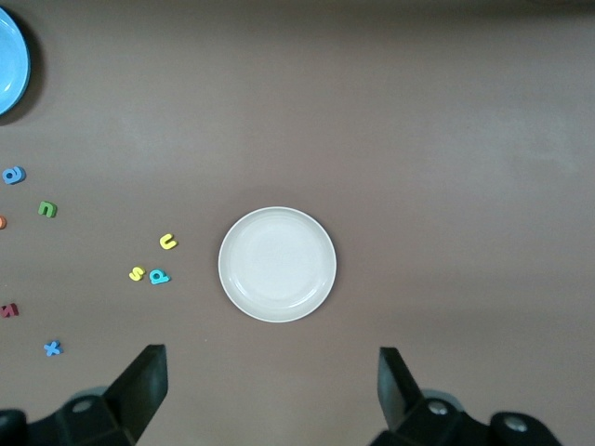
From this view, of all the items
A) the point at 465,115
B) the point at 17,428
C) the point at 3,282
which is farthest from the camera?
the point at 3,282

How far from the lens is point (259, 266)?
0.622 m

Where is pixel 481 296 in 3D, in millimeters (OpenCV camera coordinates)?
(316, 126, 624)

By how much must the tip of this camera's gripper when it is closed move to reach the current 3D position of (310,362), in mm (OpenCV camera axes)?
(31, 188, 478)

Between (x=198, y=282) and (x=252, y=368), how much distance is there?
0.598ft

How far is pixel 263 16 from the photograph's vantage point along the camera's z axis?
59.0cm

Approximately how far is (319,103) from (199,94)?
202 mm

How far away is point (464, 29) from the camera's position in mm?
587

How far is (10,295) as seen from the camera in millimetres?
642

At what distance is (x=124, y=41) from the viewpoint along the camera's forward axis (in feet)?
1.960

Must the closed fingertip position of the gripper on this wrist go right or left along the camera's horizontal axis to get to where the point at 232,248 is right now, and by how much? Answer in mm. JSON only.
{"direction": "left", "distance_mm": 103}

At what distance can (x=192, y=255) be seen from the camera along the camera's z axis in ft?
2.063

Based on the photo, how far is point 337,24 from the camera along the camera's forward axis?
1.933 ft

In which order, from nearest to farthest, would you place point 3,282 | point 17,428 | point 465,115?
point 17,428, point 465,115, point 3,282

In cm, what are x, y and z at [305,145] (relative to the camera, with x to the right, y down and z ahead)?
(0.9, -13.3, 60.7)

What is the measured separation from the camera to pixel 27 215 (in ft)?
2.059

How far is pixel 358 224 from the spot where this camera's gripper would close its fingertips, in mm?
471

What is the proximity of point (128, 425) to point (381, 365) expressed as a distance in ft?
0.301

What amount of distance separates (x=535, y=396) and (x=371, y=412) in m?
0.294

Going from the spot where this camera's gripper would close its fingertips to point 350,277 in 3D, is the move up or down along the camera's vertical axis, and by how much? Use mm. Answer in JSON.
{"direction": "down", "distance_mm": 32}

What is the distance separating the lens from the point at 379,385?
146 millimetres

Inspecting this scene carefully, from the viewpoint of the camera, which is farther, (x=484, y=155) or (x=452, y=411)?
(x=484, y=155)

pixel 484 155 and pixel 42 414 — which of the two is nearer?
pixel 484 155

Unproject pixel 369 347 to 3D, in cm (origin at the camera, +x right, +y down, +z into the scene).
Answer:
(12.4, 21.9, 63.6)

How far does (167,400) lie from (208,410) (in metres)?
0.077

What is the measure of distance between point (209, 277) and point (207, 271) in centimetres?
1.0
